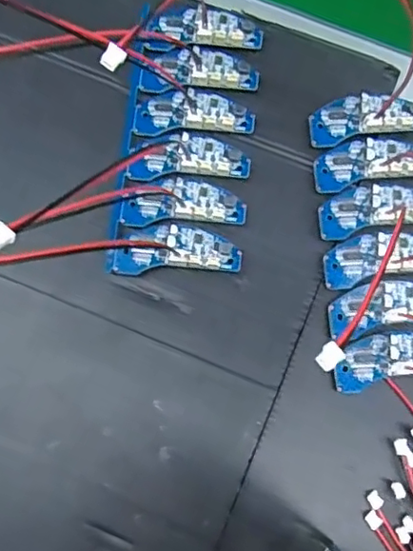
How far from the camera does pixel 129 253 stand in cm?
29.6

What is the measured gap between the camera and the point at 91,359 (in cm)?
28.8

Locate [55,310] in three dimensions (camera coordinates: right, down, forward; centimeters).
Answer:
(-7.7, 1.8, 29.3)

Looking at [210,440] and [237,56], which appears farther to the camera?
[237,56]

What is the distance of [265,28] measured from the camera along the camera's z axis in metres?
0.332

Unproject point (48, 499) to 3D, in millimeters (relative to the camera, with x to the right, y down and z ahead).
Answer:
(-76, 108, 272)

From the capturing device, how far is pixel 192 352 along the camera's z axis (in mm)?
291

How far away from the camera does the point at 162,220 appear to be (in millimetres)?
303

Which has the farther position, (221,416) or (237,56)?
(237,56)

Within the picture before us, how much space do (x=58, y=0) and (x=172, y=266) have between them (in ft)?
0.577

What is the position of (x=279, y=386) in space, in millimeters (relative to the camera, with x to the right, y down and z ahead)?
(37, 56, 285)

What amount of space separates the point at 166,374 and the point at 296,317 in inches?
2.88

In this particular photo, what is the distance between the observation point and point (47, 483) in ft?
0.899

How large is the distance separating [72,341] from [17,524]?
3.58 inches

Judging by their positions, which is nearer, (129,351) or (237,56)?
(129,351)

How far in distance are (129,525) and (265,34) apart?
10.80 inches

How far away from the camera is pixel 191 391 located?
286mm

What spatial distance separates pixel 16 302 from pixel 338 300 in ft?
0.543

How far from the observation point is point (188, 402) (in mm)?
284

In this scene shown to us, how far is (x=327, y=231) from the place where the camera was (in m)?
0.296
